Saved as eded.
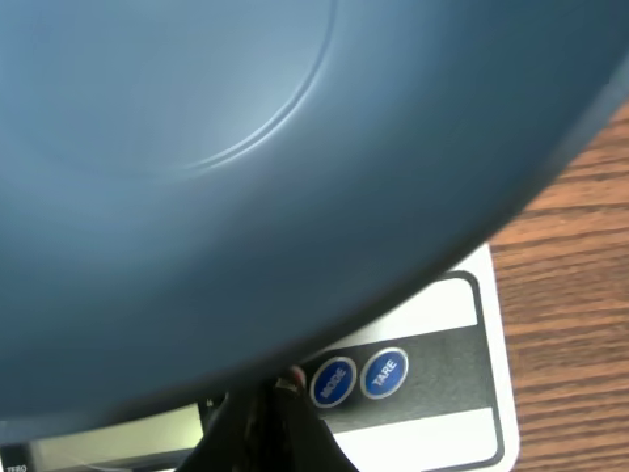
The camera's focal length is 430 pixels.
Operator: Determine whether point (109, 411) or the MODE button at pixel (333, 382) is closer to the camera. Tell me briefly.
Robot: Point (109, 411) is closer.
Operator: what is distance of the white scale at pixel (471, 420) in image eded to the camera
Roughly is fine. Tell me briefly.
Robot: It's about 121 mm away.
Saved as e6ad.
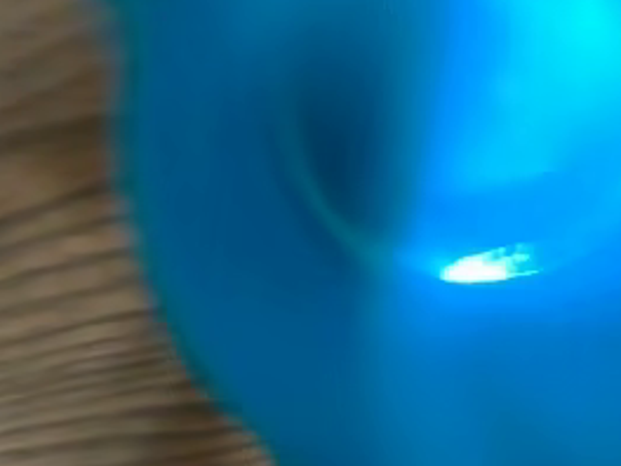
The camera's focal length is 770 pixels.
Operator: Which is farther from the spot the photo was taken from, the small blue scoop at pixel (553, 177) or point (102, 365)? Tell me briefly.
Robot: It would be point (102, 365).
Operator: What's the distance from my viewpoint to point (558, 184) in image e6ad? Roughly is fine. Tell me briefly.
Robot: Maybe 113 mm.
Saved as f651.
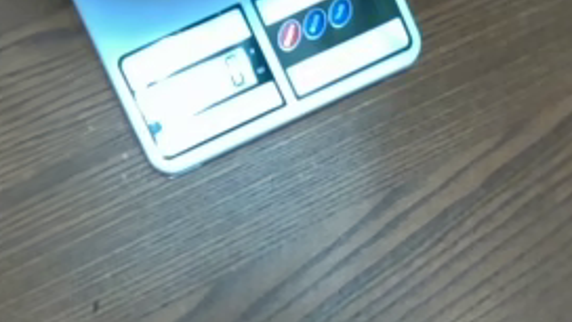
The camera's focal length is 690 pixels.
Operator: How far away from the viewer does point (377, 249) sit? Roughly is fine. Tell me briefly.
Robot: It's about 355 mm away.
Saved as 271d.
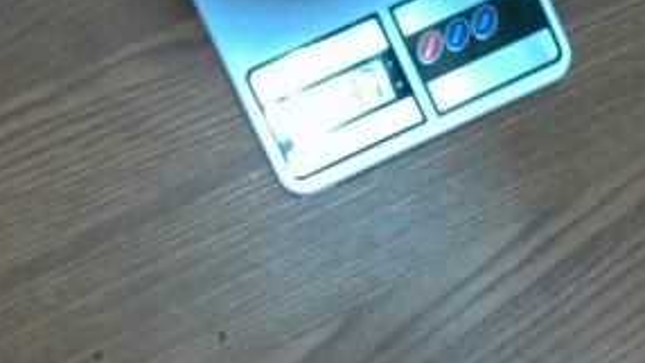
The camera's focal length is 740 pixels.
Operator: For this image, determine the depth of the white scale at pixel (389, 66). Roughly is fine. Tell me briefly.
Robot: Looks like 347 mm.
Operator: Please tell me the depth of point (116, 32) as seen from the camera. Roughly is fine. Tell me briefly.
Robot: Somewhere near 376 mm.
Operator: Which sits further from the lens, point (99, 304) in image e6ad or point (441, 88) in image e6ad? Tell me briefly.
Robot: Point (99, 304) in image e6ad, by depth.
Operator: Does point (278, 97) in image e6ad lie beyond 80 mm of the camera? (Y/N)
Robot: Y
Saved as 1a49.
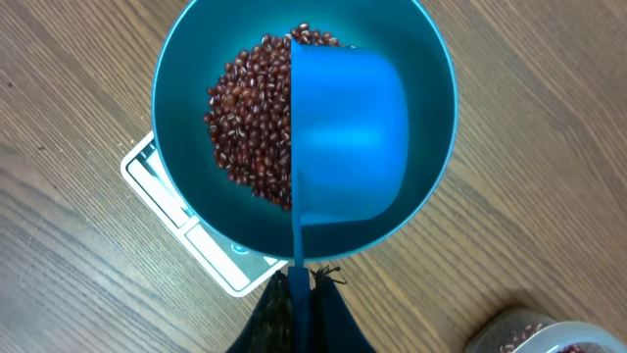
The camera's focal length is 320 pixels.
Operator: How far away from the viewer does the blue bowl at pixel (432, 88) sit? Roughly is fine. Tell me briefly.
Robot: The depth is 184 mm.
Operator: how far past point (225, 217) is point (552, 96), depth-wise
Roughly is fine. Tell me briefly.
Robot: Depth difference is 83 mm.
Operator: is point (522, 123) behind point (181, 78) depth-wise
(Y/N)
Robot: Y
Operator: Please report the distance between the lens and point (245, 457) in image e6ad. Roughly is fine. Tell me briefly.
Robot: Point (245, 457) in image e6ad sits about 142 mm away.
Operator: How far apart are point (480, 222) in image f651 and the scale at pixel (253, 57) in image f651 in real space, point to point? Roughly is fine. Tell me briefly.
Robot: Best guess: 146 mm.
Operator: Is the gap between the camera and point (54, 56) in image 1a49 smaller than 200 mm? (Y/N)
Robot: N
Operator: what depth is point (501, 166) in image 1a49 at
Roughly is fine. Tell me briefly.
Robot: The camera is 280 mm from point (501, 166) in image 1a49.
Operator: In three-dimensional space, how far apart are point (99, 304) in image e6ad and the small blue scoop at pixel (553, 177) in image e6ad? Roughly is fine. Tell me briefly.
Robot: Close to 79 mm.
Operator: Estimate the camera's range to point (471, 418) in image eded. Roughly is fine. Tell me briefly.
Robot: I'd say 121 mm.
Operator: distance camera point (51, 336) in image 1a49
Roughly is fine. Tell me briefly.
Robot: About 284 mm.
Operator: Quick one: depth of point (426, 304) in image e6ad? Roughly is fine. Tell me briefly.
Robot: About 112 mm.
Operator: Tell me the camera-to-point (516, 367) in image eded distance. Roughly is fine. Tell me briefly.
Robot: About 139 mm.
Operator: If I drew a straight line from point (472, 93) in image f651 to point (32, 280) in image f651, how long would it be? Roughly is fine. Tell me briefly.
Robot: About 249 mm, straight-line.
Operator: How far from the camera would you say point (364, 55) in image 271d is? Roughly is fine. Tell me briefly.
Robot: It's 347 mm away.
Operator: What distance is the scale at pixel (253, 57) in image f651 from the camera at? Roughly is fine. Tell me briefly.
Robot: Its depth is about 347 mm.
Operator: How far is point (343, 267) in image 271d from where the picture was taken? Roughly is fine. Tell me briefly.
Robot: Estimated at 350 mm.
